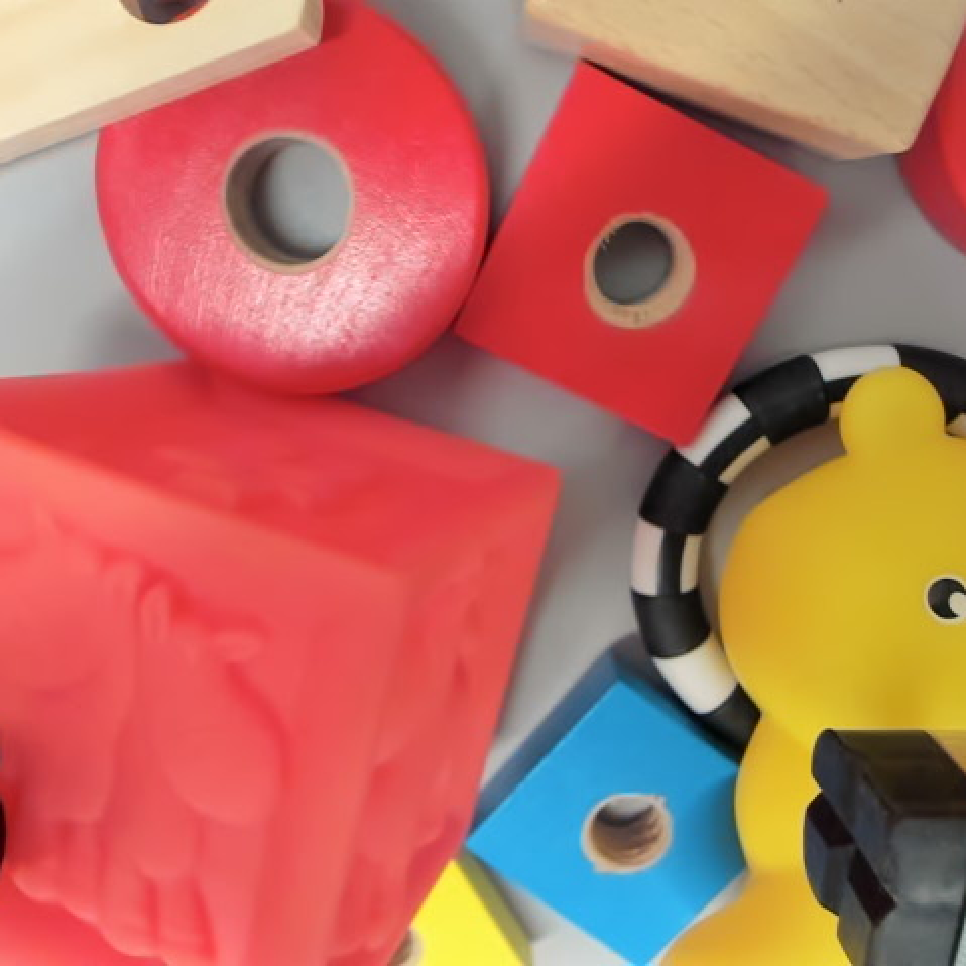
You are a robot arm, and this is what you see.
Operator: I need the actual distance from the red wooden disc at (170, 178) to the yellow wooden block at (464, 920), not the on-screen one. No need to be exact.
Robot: 5 inches
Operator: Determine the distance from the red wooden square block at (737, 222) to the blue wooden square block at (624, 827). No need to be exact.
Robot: 4 inches
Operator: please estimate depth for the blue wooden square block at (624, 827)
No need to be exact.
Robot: 6 inches
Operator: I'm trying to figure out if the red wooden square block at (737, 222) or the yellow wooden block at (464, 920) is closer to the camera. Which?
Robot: the red wooden square block
